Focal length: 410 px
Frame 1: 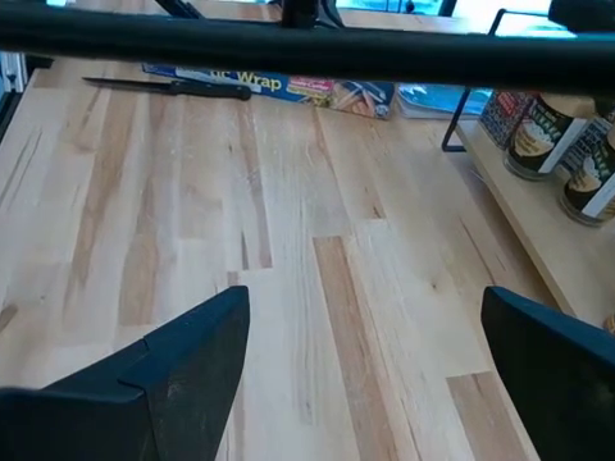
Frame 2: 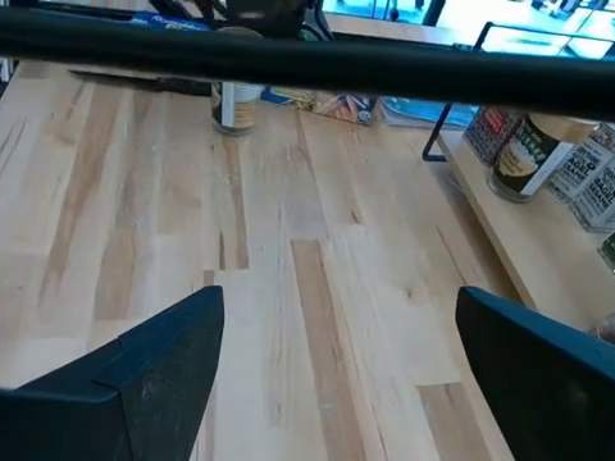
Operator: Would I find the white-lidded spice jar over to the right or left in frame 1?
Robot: Right.
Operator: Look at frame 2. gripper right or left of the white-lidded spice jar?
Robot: Left.
